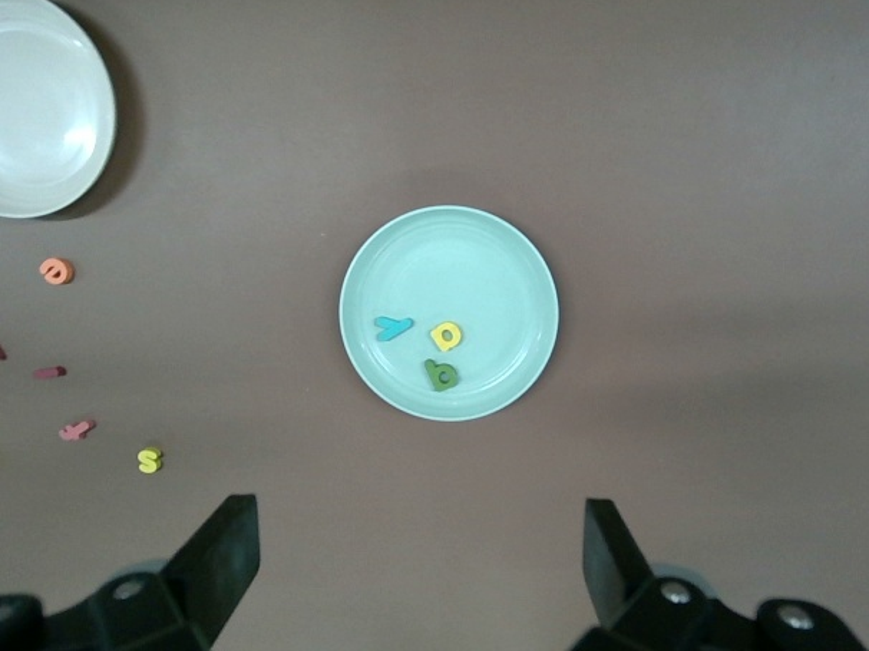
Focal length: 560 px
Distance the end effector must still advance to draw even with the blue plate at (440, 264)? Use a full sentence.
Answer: Ignoring sideways offset, the blue plate at (440, 264) is ahead of the fingertips along the gripper's axis by 360 millimetres.
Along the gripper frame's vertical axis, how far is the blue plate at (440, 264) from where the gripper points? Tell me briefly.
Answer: Move 60 millimetres up.
